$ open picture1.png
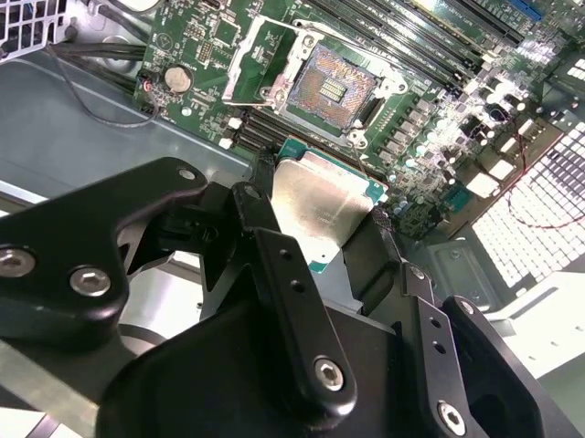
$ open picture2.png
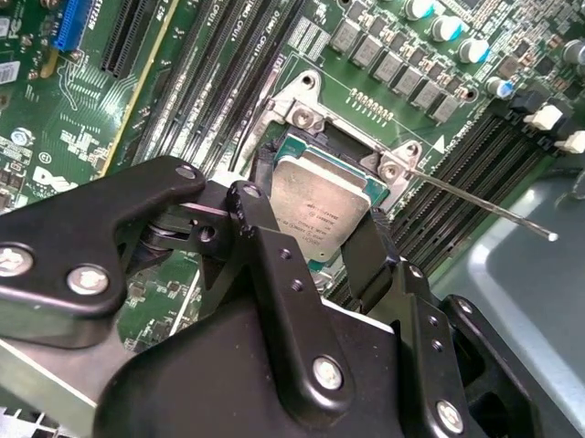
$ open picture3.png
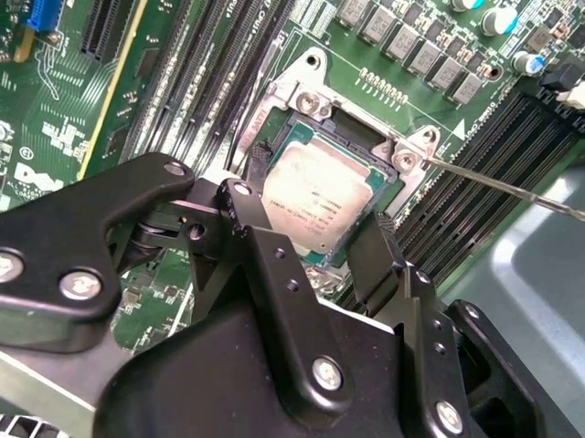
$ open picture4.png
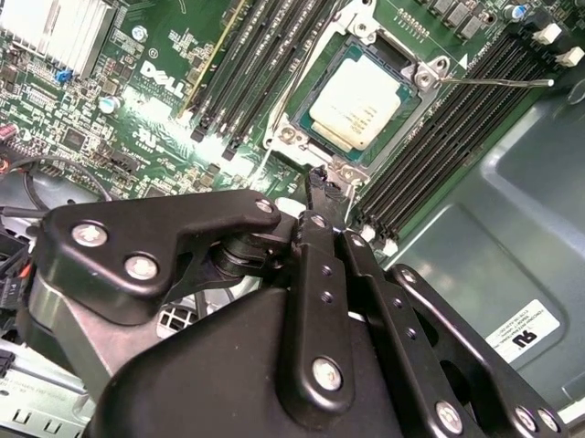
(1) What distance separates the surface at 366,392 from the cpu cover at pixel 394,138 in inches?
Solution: 7.1
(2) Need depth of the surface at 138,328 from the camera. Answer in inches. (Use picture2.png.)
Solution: 8.2
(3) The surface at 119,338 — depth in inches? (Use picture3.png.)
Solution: 7.7
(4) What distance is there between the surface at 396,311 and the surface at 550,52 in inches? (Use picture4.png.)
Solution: 7.5
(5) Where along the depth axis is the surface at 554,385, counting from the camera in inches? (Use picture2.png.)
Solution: 5.1
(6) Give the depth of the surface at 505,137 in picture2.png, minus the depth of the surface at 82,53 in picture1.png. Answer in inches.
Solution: -5.1
